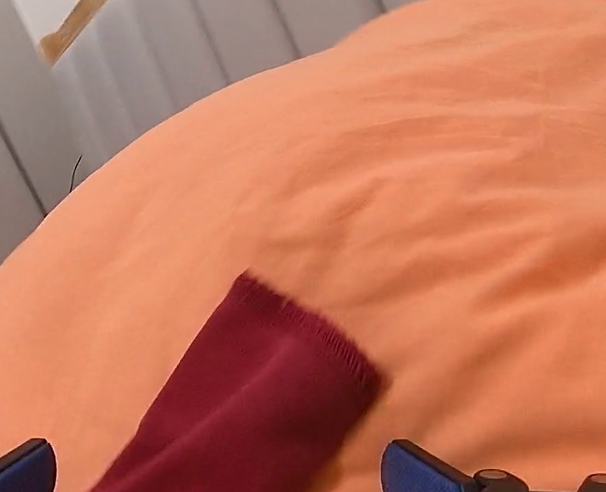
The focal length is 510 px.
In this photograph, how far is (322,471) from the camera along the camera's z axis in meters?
0.138

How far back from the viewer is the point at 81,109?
123.0cm

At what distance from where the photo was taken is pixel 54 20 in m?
1.530

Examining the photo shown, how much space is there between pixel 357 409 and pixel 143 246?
0.163 metres

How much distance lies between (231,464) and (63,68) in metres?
1.346

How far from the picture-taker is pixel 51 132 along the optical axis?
1656mm

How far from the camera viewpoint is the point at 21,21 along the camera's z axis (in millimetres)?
1621

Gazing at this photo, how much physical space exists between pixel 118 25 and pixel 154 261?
95.2 cm

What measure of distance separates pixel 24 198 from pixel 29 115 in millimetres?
318

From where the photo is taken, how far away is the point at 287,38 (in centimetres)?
77.2

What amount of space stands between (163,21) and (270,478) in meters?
0.965

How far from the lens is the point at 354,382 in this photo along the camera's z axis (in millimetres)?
144

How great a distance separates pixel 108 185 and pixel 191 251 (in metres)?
0.124

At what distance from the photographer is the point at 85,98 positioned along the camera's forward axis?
1.195 meters

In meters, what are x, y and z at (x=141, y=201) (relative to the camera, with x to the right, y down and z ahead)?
(-0.093, -0.027, 0.286)

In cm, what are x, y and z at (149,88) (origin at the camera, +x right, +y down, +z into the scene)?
(-31.5, -34.7, 102.8)

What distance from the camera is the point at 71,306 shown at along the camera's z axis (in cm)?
26.9

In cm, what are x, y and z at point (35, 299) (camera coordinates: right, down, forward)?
(-16.8, 3.0, 29.0)
